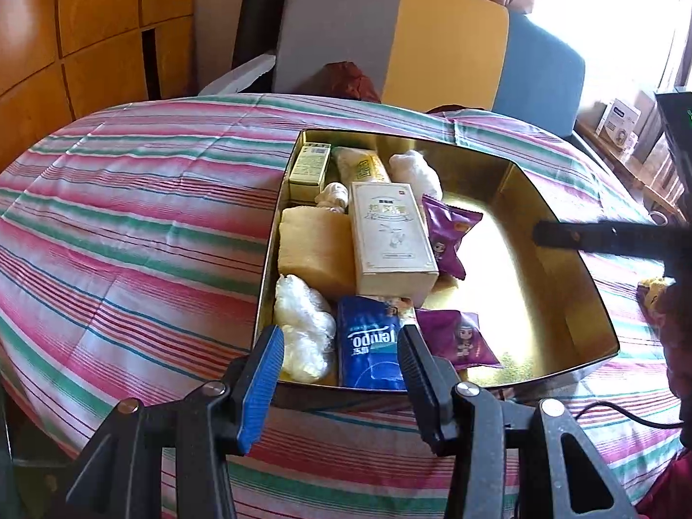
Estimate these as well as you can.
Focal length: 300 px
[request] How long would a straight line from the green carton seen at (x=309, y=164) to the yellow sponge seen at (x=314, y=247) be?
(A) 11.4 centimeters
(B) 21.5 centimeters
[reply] (A) 11.4 centimeters
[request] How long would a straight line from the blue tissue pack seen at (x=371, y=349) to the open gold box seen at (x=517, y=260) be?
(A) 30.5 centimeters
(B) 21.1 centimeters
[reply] (B) 21.1 centimeters
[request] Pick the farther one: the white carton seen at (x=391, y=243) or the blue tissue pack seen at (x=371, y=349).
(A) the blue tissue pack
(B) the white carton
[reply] (B) the white carton
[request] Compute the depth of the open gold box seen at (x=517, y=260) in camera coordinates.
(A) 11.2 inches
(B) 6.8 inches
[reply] (A) 11.2 inches
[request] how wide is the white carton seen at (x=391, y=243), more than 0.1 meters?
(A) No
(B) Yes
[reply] (A) No
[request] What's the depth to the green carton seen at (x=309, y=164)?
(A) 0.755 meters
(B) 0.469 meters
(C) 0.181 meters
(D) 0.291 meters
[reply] (D) 0.291 meters
